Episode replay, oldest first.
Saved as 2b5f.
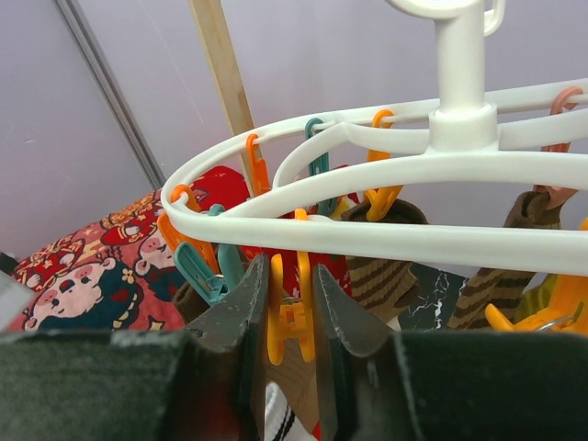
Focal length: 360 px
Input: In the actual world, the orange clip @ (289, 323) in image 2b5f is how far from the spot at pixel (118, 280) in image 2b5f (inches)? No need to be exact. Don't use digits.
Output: nineteen inches
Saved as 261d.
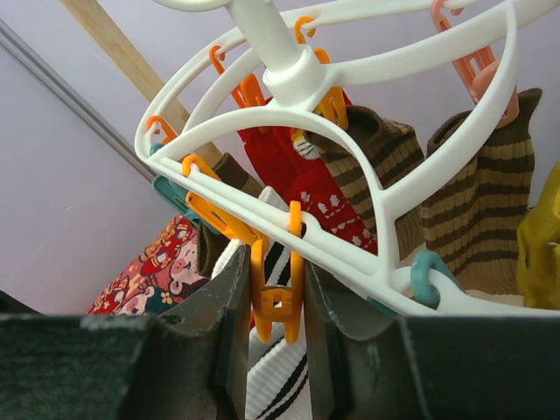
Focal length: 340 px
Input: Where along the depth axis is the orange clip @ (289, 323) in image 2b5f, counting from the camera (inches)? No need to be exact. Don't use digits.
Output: five inches
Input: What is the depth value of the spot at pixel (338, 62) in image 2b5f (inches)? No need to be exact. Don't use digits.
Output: nineteen inches
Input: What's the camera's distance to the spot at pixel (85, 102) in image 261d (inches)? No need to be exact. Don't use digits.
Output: thirty inches
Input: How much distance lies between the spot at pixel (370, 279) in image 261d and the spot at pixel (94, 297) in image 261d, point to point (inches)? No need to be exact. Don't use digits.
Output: thirty-four inches
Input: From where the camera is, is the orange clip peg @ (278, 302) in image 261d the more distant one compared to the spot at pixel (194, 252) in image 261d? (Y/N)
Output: N
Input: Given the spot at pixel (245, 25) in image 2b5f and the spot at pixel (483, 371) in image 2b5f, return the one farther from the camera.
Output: the spot at pixel (245, 25) in image 2b5f
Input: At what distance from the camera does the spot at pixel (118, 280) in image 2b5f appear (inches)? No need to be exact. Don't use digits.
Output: twenty-one inches
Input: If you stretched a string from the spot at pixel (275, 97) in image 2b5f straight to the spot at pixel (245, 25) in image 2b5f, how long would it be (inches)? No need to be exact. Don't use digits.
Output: four inches
